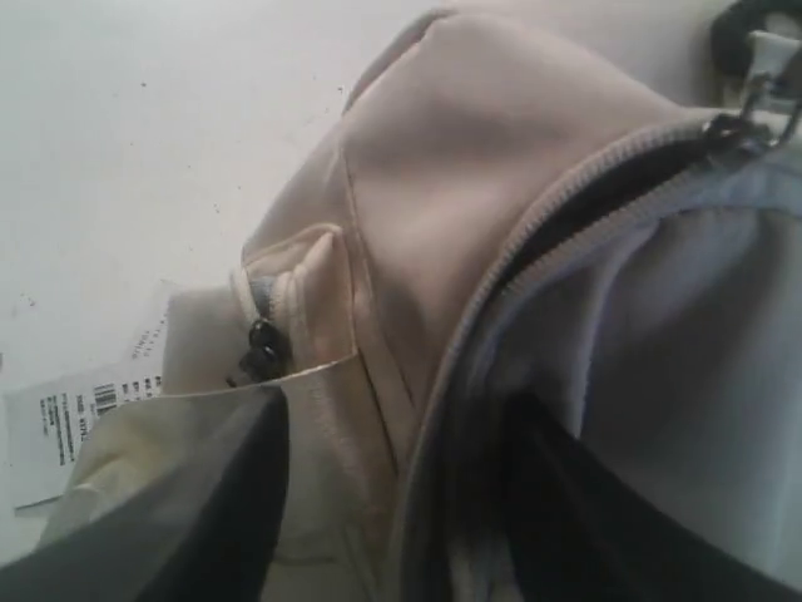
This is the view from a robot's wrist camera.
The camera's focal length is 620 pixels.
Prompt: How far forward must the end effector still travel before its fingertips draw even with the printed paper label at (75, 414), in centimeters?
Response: 12.9 centimeters

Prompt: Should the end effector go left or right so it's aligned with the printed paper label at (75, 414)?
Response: left

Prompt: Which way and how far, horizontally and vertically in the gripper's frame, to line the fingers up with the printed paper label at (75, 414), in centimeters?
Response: left 13.6 centimeters, down 7.7 centimeters

